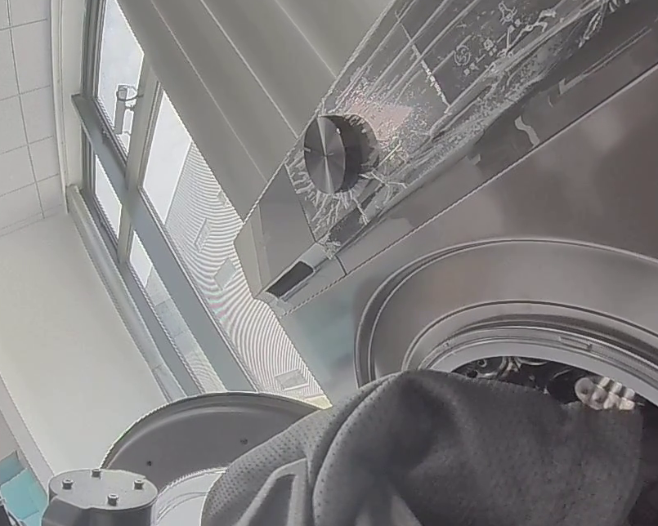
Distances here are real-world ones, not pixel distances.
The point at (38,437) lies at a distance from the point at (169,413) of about three hundred twenty-two centimetres.
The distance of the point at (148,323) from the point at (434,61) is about three hundred seventy-eight centimetres.
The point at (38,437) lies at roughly two hundred seventy-one centimetres from the camera.
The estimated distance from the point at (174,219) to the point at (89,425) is two hundred three centimetres.
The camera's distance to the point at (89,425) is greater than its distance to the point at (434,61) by two hundred ninety-three centimetres.
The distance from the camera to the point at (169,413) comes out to forty-seven centimetres.
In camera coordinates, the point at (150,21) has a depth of one hundred eighteen centimetres.
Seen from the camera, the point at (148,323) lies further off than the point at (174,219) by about ninety-nine centimetres.
